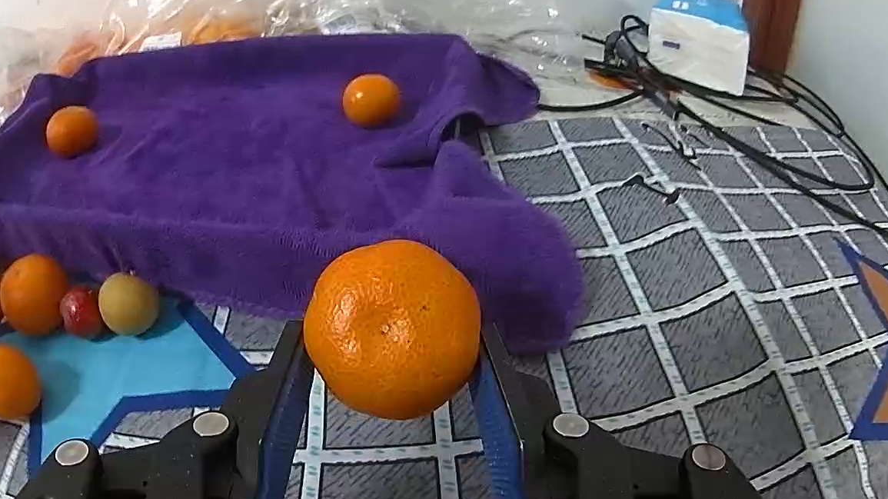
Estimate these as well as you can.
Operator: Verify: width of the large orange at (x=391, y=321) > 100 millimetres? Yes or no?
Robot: no
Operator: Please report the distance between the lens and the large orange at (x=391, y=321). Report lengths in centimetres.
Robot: Roughly 9.8 centimetres from the viewpoint.
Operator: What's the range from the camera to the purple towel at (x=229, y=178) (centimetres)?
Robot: Its depth is about 24.9 centimetres.
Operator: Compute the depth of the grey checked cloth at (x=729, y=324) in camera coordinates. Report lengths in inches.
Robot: 5.7 inches.
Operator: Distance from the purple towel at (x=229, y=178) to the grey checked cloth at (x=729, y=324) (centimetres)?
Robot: roughly 25.0 centimetres
